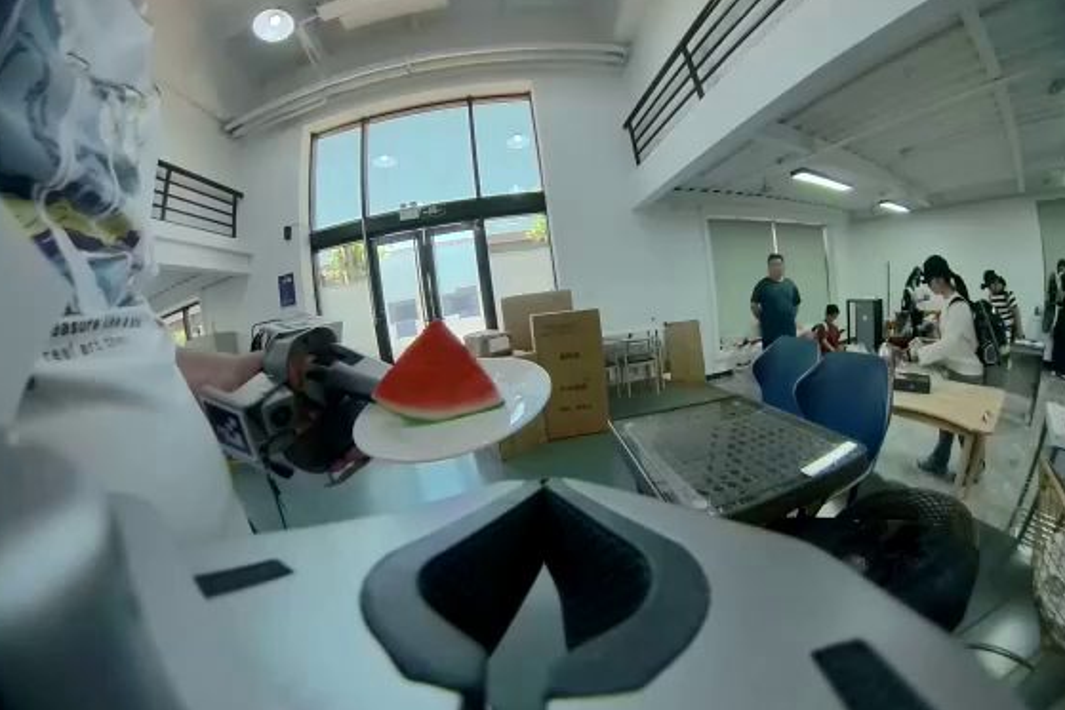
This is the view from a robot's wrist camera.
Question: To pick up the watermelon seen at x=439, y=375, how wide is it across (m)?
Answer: Just about 0.062 m.

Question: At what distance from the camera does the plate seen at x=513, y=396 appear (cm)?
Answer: It's roughly 21.3 cm from the lens.

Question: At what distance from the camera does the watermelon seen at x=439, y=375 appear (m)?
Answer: Around 0.197 m.

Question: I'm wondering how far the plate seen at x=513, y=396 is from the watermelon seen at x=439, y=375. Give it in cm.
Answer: About 5.7 cm.

